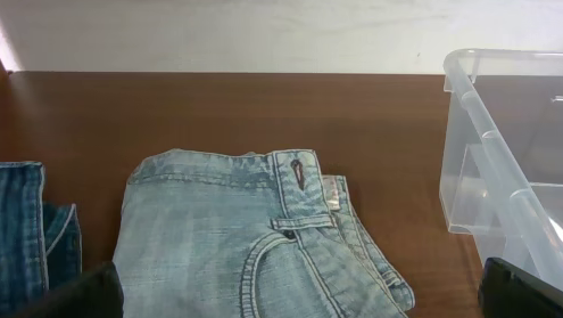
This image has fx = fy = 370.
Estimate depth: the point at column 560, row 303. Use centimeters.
7 centimeters.
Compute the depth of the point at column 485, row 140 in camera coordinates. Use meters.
It's 0.21 meters away.
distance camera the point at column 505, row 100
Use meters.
About 0.32 meters from the camera.
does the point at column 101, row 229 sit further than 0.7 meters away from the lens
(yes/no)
no
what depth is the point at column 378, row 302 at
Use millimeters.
Maybe 235 millimeters.
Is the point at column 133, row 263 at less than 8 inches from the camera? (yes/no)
no
